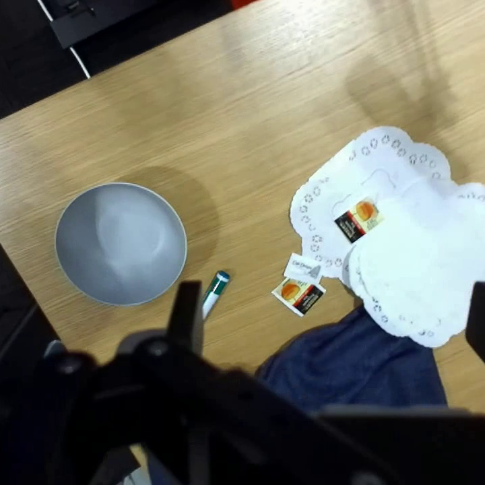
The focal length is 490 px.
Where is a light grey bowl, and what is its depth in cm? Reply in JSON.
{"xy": [119, 233], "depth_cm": 69.9}
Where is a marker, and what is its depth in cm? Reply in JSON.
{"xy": [221, 278], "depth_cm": 72.2}
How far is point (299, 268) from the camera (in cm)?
74.8
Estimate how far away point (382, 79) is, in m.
0.68
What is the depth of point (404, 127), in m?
0.71
